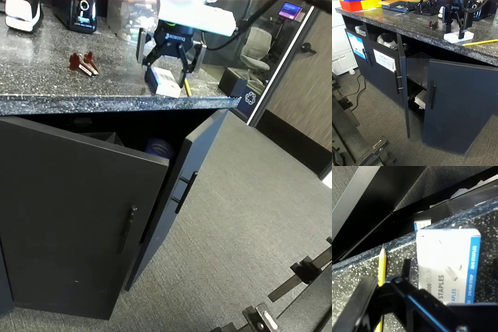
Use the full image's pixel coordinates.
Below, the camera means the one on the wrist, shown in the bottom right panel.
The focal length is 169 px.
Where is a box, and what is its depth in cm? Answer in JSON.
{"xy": [445, 258], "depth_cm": 15.6}
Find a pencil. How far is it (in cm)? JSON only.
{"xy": [381, 265], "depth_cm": 18.1}
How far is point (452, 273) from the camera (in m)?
0.161
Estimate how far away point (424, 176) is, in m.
0.949
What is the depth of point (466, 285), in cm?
16.5
